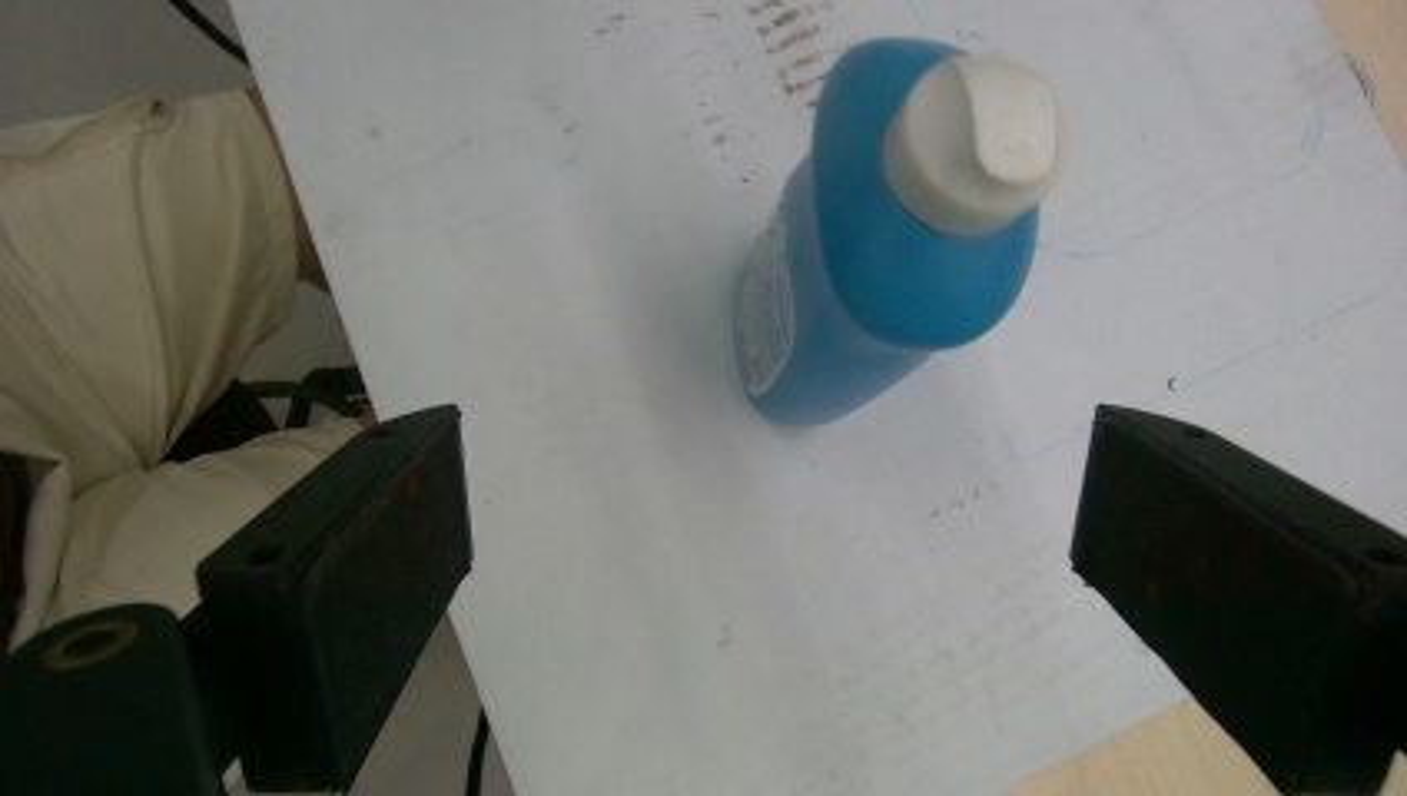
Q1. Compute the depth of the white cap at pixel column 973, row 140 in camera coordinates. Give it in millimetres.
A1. The camera is 128 millimetres from the white cap at pixel column 973, row 140.

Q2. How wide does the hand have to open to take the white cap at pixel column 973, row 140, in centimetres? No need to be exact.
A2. It's about 3 centimetres across.

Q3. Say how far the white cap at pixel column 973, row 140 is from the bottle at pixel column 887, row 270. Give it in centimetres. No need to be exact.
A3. About 3 centimetres apart.

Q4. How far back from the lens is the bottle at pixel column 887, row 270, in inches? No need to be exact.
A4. I'd estimate 6 inches.

